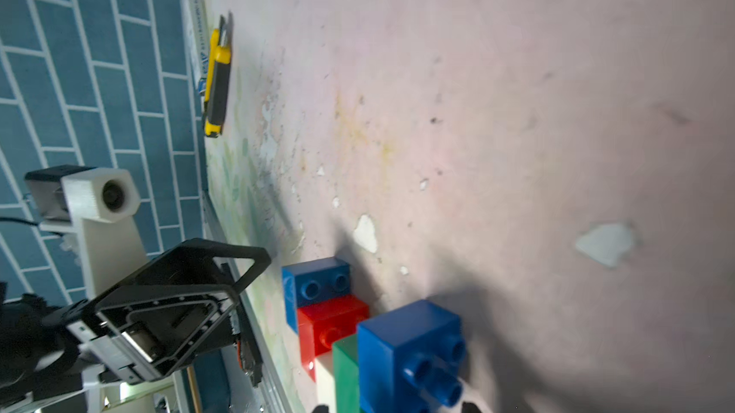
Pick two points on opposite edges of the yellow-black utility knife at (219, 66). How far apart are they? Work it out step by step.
True span ≈ 13.7 cm
Opposite edges: (211, 137), (225, 16)
Span in pixels = √((225 − 211)² + (137 − 16)²) = 122 px
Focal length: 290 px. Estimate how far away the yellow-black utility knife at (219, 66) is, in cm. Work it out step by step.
Depth = focal length × true span ÷ span in pixels = 290 × 13.7 ÷ 122 = 32.6 cm
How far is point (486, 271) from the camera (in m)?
0.093
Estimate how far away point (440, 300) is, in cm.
11.1
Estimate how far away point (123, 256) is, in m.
0.229
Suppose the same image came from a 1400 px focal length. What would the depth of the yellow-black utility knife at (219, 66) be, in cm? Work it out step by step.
Depth = focal length × true span ÷ span in pixels = 1400 × 13.7 ÷ 122 = 157.2 cm
